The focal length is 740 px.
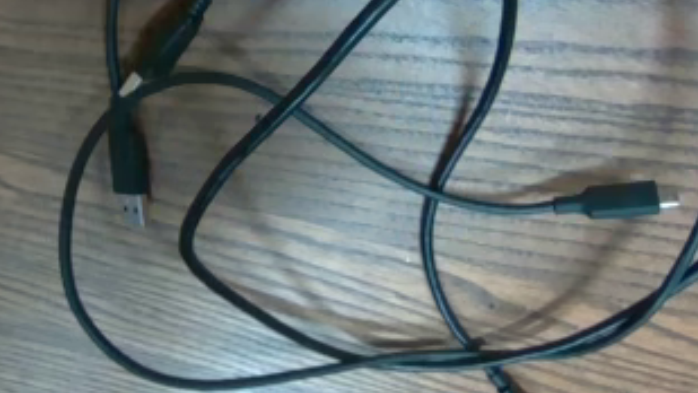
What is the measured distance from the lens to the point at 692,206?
0.30 metres

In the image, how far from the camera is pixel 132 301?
294mm

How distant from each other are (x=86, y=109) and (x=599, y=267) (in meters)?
0.21

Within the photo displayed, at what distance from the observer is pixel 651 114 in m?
0.29

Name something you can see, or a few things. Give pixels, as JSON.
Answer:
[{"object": "coiled cables", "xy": [129, 166]}]

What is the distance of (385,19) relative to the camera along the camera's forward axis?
0.27 meters

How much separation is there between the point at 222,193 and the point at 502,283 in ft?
0.39

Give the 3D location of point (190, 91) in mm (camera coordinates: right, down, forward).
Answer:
(-60, -39, 271)

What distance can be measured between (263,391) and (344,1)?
0.17 m

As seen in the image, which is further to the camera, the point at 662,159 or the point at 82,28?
the point at 662,159

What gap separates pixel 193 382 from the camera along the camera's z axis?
12.07 inches

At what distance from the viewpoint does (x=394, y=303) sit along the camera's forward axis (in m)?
0.31

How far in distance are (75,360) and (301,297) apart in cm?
10.1

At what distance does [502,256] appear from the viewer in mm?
304

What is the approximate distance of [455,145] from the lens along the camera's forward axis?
28.7cm

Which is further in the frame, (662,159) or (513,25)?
(662,159)

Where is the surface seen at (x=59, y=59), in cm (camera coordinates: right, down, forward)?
(-10.7, -5.1, 26.2)
